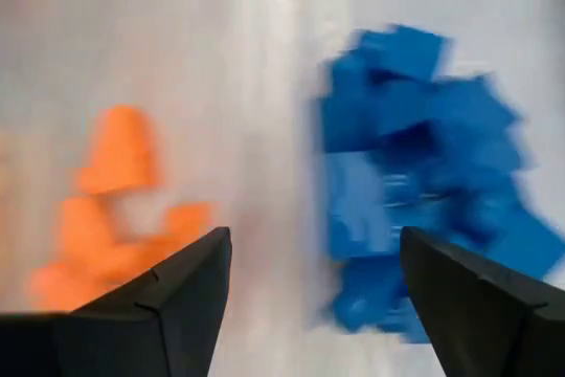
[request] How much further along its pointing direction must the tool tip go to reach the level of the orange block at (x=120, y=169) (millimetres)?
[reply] 147
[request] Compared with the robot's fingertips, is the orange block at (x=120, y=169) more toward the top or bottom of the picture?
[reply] top
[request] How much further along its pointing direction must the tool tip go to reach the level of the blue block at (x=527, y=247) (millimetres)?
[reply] 81
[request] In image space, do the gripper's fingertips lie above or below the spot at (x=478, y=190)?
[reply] below
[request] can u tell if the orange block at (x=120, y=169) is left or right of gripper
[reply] left
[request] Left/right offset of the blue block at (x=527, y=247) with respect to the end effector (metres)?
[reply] 0.138 right
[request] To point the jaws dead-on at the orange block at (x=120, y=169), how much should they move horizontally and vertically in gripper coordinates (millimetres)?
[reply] 132 left, 21 down
